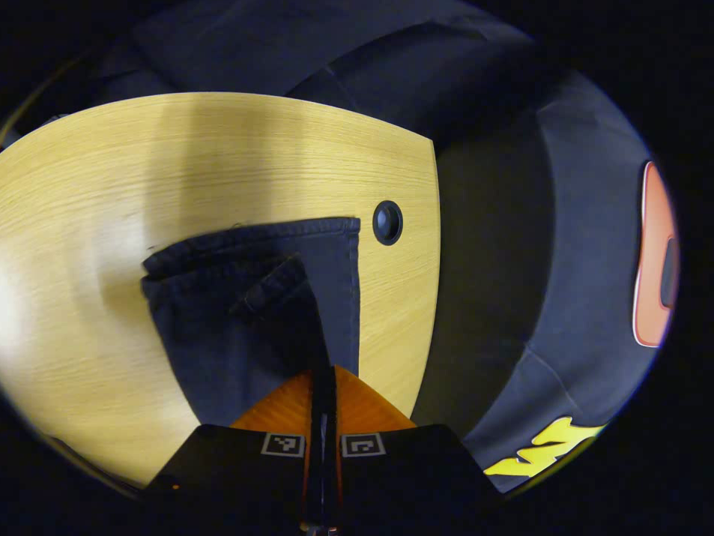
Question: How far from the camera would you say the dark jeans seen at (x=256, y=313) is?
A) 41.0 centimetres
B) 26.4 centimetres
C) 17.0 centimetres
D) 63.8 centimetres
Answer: C) 17.0 centimetres

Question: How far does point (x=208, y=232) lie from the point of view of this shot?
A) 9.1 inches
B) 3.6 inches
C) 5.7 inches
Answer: C) 5.7 inches

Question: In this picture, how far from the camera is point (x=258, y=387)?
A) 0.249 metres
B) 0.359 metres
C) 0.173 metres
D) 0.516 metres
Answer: C) 0.173 metres

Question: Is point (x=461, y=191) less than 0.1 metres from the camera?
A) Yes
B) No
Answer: B) No

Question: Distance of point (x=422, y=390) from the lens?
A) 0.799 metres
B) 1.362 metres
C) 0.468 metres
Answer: C) 0.468 metres

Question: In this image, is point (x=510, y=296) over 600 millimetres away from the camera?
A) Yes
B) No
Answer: B) No

